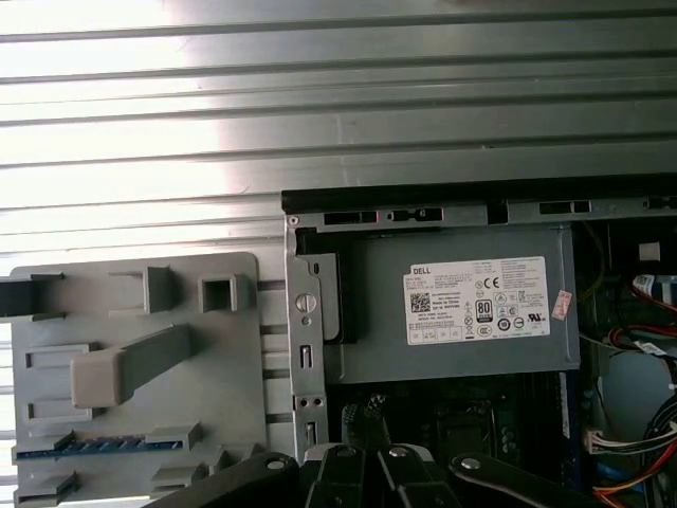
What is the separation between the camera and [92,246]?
375 millimetres

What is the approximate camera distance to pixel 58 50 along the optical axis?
0.38m

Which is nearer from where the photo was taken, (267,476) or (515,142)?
(267,476)

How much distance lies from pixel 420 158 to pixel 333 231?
7.96 inches

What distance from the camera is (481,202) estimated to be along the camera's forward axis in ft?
0.70

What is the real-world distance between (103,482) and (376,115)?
406 mm

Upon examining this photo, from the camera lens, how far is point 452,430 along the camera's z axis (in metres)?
0.35

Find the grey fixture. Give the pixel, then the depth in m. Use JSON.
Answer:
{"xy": [105, 316], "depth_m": 0.366}

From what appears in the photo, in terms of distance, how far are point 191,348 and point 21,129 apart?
254 millimetres

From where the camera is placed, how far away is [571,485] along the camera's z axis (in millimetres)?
339

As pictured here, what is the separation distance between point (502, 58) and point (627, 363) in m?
0.30

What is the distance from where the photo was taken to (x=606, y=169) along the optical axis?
384 millimetres

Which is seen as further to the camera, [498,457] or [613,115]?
[613,115]

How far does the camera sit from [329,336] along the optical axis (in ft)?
0.69

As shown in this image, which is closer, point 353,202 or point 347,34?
point 353,202

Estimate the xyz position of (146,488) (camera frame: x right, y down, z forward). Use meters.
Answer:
(-0.167, 0.200, 0.363)

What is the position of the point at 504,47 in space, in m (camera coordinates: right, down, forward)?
(0.155, -0.198, 0.386)

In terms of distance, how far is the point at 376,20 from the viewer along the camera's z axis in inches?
15.16
